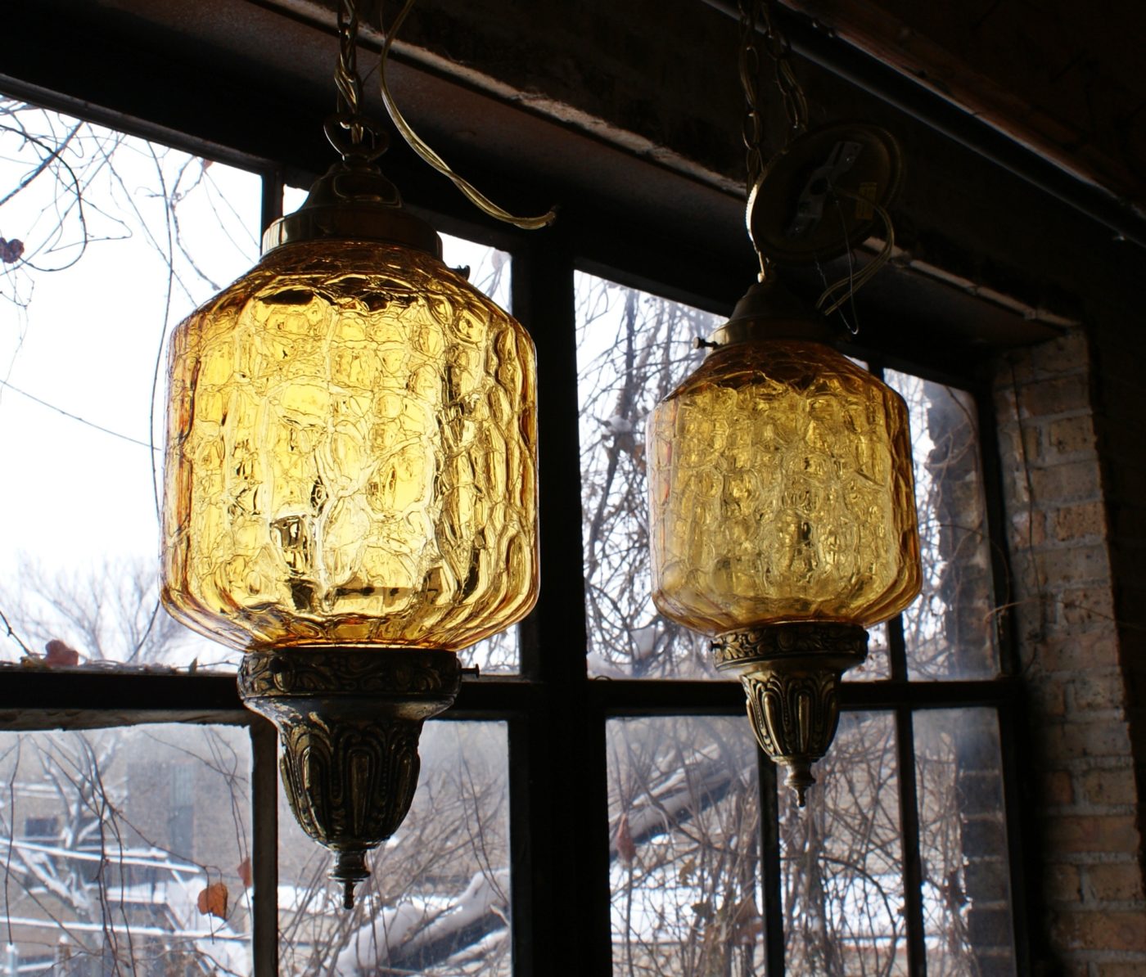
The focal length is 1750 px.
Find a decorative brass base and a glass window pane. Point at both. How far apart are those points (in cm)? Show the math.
Decorative brass base: at (349, 736), depth ≈ 101.4 cm
Glass window pane: at (616, 473), depth ≈ 196.6 cm
Offset in the image plane ≈ 24.0 cm
Depth offset = 196.6 - 101.4 = 95.2 cm
Distance = √(offset in the image plane² + depth offset²) = √(24.0² + 95.2²) = 98.2 cm
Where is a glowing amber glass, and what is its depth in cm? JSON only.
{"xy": [352, 457], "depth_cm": 96.8}
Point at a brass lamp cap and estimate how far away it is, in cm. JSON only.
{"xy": [352, 212], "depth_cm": 106.7}
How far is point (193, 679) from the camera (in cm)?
151.0
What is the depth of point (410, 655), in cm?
100.3
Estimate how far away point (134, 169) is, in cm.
157.3
